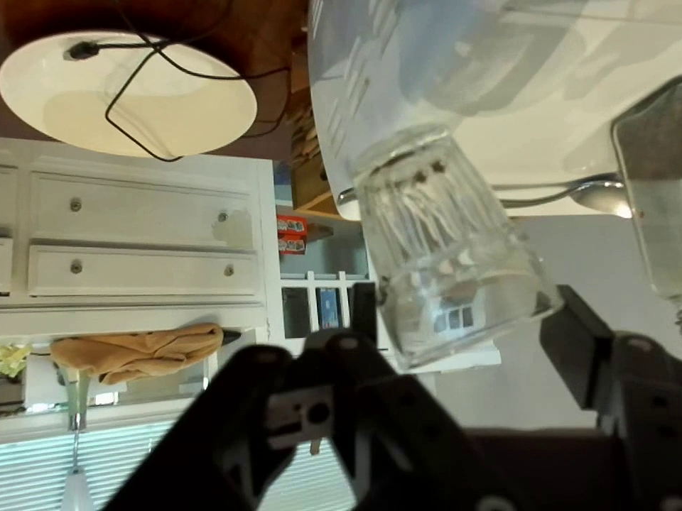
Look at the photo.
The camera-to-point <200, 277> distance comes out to 5.3 ft.
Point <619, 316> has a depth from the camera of 5.7 ft.
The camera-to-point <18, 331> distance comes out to 4.6 ft.
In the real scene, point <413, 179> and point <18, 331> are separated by 5.0 ft, point to point.
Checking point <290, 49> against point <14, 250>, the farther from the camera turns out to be point <14, 250>.
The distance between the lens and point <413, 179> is 0.5 ft.
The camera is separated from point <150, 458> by 0.3 ft.
